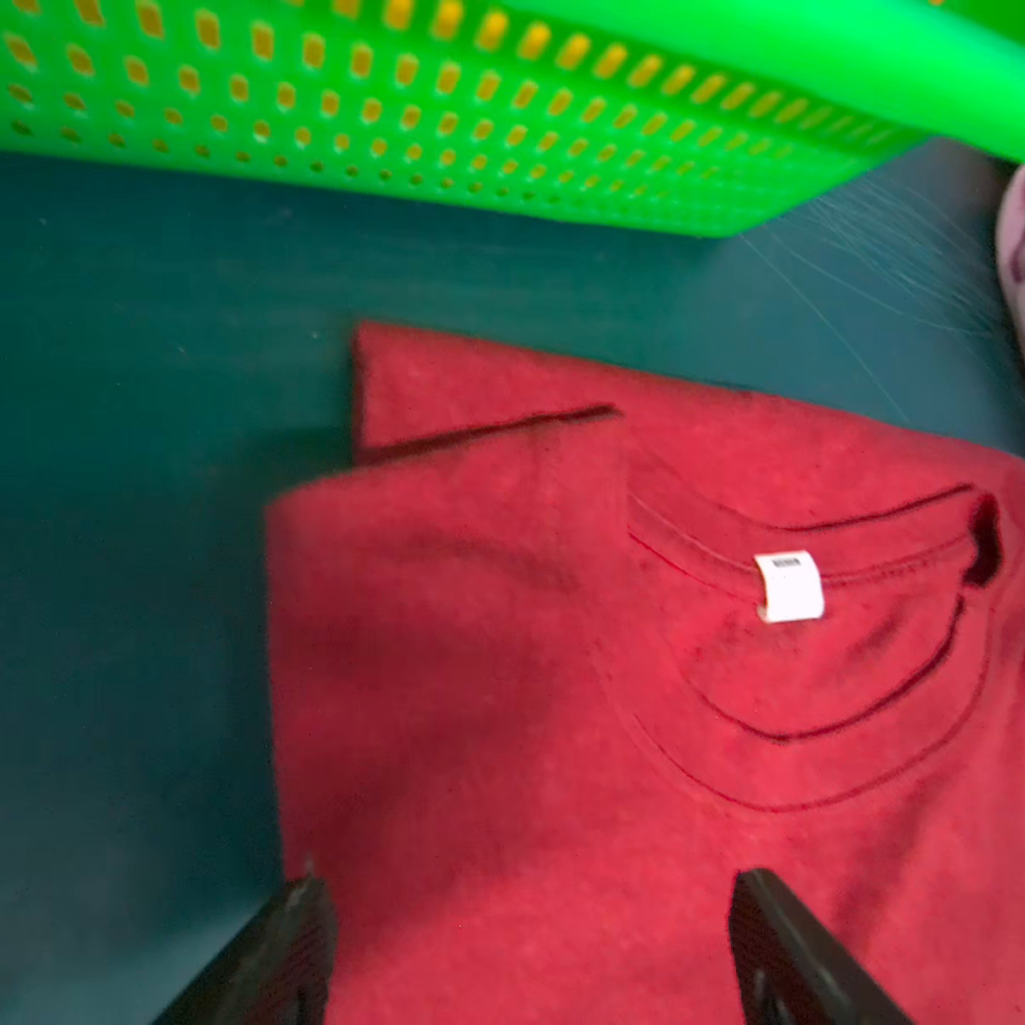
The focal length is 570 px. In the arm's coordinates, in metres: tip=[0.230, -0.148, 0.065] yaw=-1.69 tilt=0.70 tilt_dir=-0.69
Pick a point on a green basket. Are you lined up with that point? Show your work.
Green basket: pixel (684, 115)
Spot straight below the gripper: (466, 783)
Offset right in the picture: about 0.031 m
Offset up in the picture: about 0.132 m
Picture right, in the arm's axes = (cos(yaw), sin(yaw)) = (cos(-1.69), sin(-1.69)) = (-0.119, -0.993)
Picture up, in the arm's axes = (-sin(yaw), cos(yaw)) = (0.993, -0.119)
Move = offset right * picture right + offset up * picture up = 0.031 * (-0.119, -0.993) + 0.132 * (0.993, -0.119) = (0.127, -0.046) m
New position = tip + move = (0.230, -0.148) + (0.127, -0.046) = (0.357, -0.194) m
Distance to move = sqrt(0.127^2 + (-0.046)^2) = 0.135 m
Lined up (within 0.02 m)? 0.135 >= 0.02, so no
